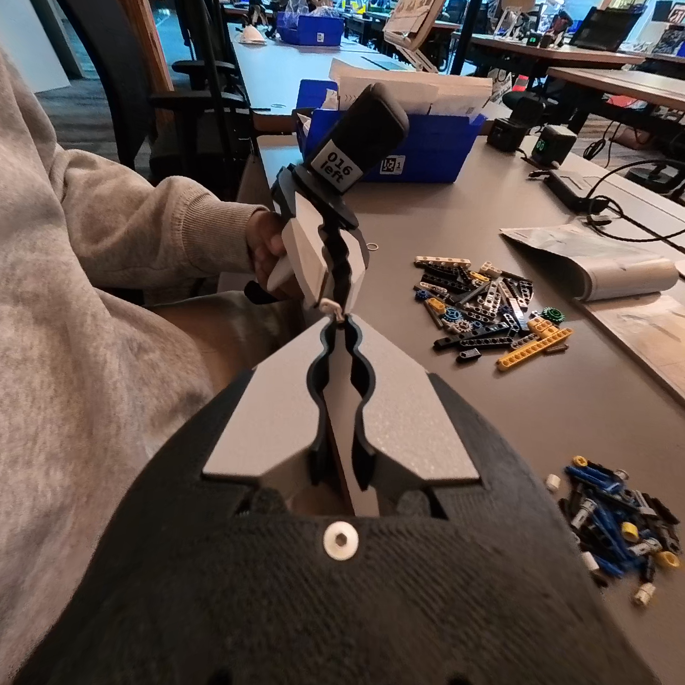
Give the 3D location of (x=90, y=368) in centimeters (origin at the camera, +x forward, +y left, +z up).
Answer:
(15.1, 13.3, -1.3)

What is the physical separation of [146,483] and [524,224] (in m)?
0.556

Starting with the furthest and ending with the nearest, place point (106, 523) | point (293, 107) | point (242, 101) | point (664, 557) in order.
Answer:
point (242, 101), point (293, 107), point (664, 557), point (106, 523)

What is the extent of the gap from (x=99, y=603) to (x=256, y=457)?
0.032m

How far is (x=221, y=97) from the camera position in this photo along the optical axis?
68.1 centimetres

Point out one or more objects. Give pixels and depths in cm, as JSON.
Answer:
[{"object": "open booklet", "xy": [593, 263], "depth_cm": 32.7}, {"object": "grey table", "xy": [492, 400], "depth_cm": 24.4}, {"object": "white connector", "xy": [328, 304], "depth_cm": 16.9}, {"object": "blue bin", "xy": [426, 148], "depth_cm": 47.7}]

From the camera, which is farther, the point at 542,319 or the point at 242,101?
the point at 242,101

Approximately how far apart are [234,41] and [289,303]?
5.757 feet

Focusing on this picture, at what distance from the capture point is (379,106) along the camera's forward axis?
0.687ft

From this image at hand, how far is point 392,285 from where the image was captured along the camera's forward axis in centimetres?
33.3

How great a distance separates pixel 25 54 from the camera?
2713 millimetres

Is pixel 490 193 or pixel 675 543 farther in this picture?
pixel 490 193

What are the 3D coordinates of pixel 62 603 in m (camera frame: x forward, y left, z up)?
(0.119, 0.116, -0.108)

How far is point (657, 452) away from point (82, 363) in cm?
39.8

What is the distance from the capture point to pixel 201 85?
1123mm

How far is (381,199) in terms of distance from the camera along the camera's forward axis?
472 mm

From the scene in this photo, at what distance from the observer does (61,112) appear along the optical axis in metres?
2.646

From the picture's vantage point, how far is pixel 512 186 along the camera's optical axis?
55.0 centimetres
